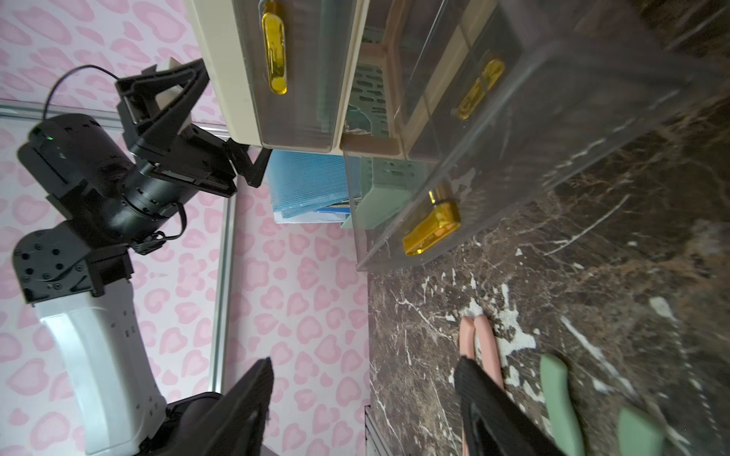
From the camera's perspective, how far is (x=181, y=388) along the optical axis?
2.119ft

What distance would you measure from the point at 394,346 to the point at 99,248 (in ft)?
1.535

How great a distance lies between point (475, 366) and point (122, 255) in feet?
1.251

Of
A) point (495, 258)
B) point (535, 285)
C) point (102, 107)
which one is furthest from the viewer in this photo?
point (102, 107)

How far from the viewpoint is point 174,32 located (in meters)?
0.481

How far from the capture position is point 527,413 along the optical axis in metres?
0.217

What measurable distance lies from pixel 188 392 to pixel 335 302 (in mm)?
423

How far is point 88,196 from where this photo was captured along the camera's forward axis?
0.263 metres

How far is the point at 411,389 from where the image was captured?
439mm

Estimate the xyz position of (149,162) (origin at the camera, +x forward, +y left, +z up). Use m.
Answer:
(0.236, 0.197, 0.057)

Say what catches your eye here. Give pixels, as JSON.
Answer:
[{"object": "open bottom drawer", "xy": [513, 186]}]

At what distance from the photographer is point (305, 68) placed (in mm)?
176

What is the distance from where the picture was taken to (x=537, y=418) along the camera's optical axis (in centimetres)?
20.9

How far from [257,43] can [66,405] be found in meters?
0.907

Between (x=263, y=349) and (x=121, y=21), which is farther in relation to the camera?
(x=263, y=349)

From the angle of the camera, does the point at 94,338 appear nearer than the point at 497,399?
No

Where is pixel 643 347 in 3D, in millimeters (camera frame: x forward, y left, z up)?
(145, -160, -63)

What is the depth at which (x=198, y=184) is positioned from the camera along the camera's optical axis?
0.272 metres
